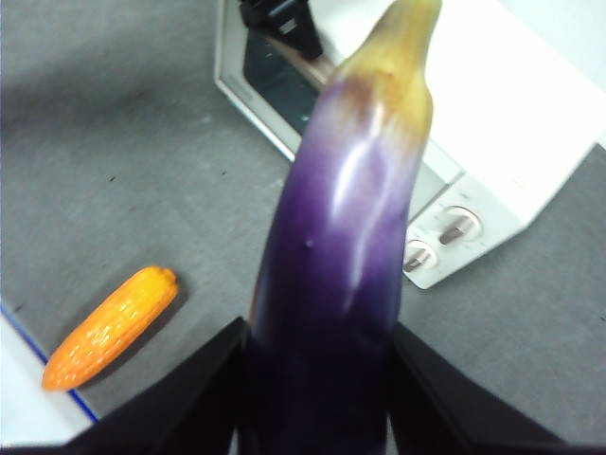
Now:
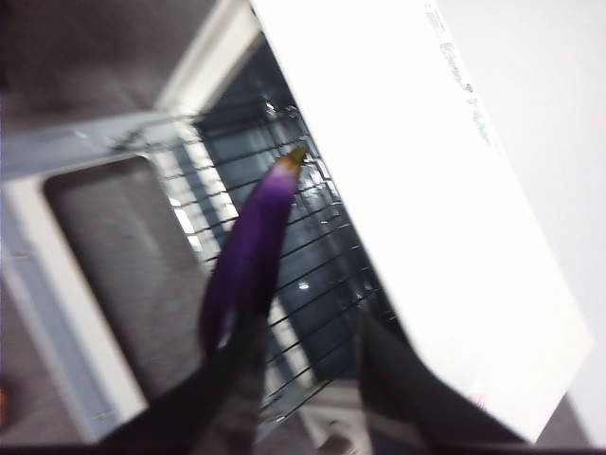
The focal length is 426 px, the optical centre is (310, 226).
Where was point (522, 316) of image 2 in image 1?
[520, 97]
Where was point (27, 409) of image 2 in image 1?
[197, 287]
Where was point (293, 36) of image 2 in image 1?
out of view
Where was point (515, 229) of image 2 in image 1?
[498, 40]
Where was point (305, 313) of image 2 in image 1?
hidden
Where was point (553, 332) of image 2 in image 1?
[560, 104]
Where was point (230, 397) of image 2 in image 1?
on the gripper
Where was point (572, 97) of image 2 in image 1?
out of view
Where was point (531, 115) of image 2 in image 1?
out of view
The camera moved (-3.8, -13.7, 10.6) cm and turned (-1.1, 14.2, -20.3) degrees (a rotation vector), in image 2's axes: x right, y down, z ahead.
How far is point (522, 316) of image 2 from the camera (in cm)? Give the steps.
Match in image 1: (520, 97)
Lens distortion: small
With the camera's turn undone = (520, 97) rotated by (1.1, -14.2, 20.3) degrees = (432, 157)
Disparity in y = 157 - 316 = -159 px
Pixels from centre = 157 - 226 = -69 px
Depth = (focal length × move down - pixels from centre × move ahead) / disparity = (426 × (-13.7) - (-69) × 10.6) / (-159) = (-5836.2 - (-731.4)) / (-159) = -5104.8 / (-159) = 32.1 cm
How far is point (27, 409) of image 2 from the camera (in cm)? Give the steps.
Match in image 1: (197, 287)
Lens distortion: small
With the camera's turn undone = (197, 287) rotated by (1.1, -14.2, 20.3) degrees = (61, 218)
Disparity in y = 218 - 409 = -191 px
Pixels from centre = 218 - 226 = -8 px
Depth = (focal length × move down - pixels from centre × move ahead) / disparity = (426 × (-13.7) - (-8) × 10.6) / (-191) = (-5836.2 - (-84.8)) / (-191) = -5751.4 / (-191) = 30.1 cm
